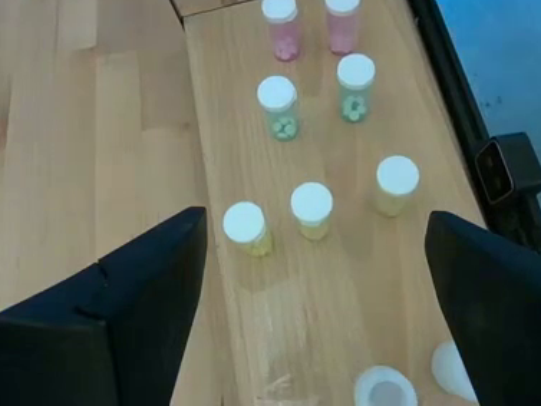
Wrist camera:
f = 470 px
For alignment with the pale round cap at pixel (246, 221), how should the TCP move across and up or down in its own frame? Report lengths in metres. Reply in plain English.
To line the gripper up with the pale round cap at pixel (246, 221) in its own frame, it should move 0.030 m to the left and 0.087 m down.
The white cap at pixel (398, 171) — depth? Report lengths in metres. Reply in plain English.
In camera coordinates, the white cap at pixel (398, 171) has a depth of 0.296 m.
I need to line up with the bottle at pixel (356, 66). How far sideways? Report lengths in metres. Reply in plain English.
The arm's lateral step to align the jaws with the bottle at pixel (356, 66) is 0.045 m to the right.
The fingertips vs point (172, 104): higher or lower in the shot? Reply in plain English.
The fingertips are lower in the shot.
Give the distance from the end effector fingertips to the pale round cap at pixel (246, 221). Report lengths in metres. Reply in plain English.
The straight-line distance between the gripper tips and the pale round cap at pixel (246, 221) is 0.189 m.
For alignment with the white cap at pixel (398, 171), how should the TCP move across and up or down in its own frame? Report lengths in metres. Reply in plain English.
To center the white cap at pixel (398, 171) on the tool axis, the gripper moves 0.066 m to the right and 0.057 m down.
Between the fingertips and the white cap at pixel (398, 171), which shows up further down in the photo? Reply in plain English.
The fingertips are further down in the photo.
